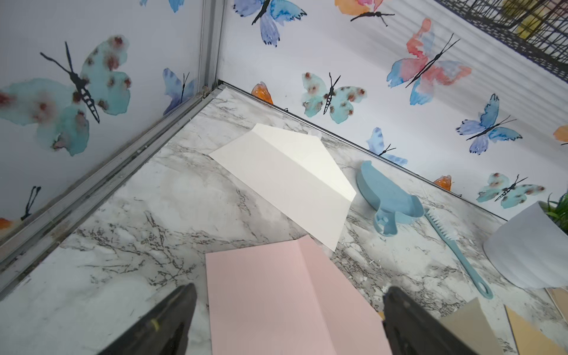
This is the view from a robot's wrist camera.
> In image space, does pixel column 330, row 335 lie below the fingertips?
yes
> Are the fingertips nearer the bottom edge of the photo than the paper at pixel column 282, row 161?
yes
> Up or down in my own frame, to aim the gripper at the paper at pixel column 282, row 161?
down
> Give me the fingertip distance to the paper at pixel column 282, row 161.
10.5 inches
